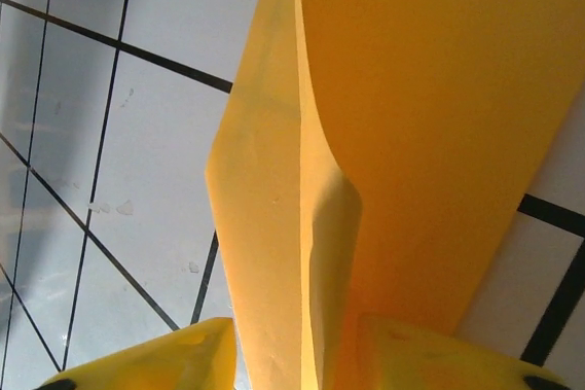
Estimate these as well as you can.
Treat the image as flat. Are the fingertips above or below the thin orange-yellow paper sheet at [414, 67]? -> below
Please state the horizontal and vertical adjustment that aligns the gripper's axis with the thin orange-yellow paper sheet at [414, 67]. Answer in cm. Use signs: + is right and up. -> (2.9, 5.4)
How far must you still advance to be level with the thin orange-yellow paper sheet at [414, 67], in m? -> 0.034
